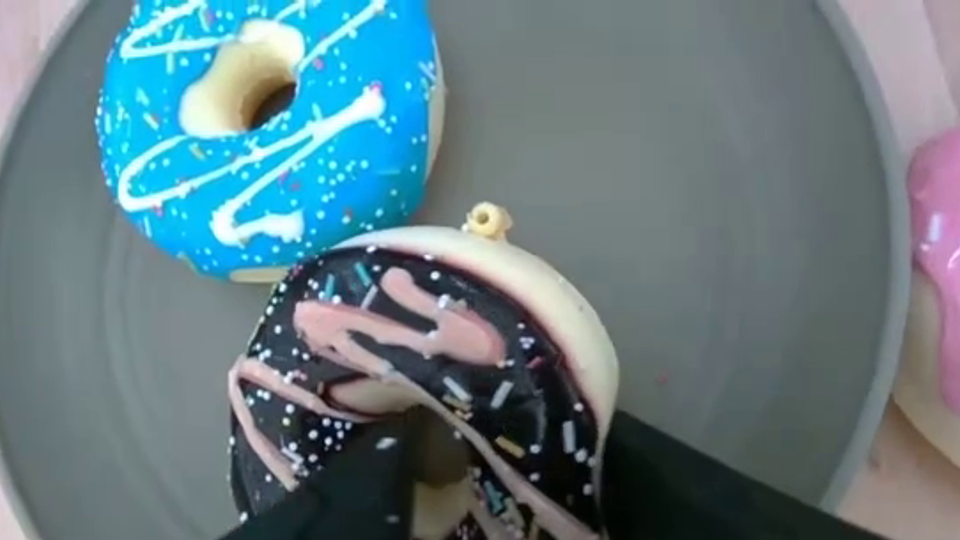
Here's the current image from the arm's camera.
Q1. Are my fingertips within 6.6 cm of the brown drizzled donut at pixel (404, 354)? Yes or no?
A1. Yes.

